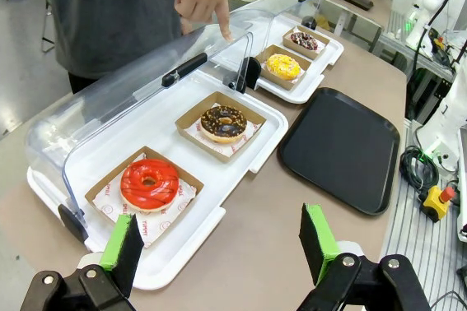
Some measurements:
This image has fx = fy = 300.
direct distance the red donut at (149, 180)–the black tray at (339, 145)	17 inches
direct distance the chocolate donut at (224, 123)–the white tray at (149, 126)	6 inches
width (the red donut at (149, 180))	4 inches
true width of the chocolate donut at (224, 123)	4 inches
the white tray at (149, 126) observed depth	23 inches
